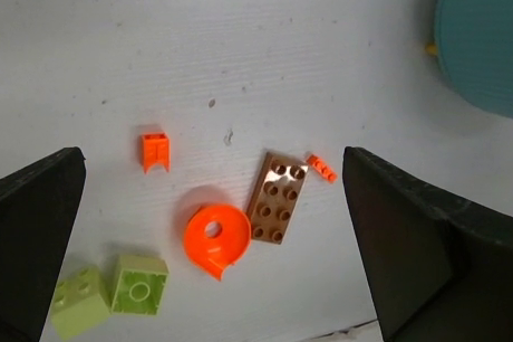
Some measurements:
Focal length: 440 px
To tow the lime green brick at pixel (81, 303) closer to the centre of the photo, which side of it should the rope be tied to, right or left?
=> right
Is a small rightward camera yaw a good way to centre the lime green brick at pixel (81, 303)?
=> no
